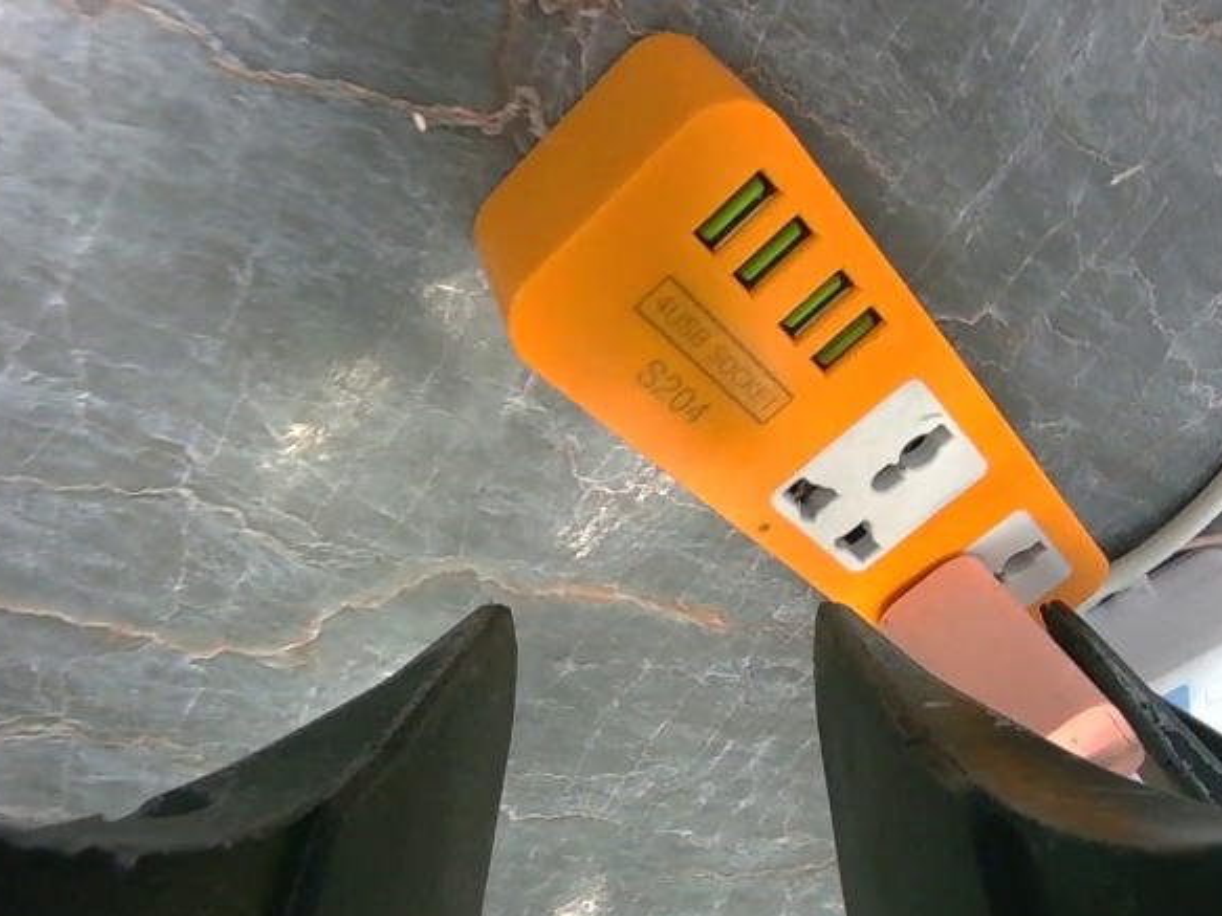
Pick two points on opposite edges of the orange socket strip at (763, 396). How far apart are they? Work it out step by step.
Actual size ~ 4.7 cm
Opposite edges: (668, 470), (906, 287)
Apparent size = sqrt((906 - 668)**2 + (470 - 287)**2) = 300 px
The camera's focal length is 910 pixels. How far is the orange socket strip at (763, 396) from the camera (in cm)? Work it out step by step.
Distance = focal length * actual size / apparent size = 910 * 4.7 / 300 = 14.3 cm
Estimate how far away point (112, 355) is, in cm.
14.3
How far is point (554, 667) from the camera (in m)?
0.222
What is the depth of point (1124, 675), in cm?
17.9
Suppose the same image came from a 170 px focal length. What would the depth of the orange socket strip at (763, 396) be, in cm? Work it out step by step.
Distance = focal length * actual size / apparent size = 170 * 4.7 / 300 = 2.7 cm
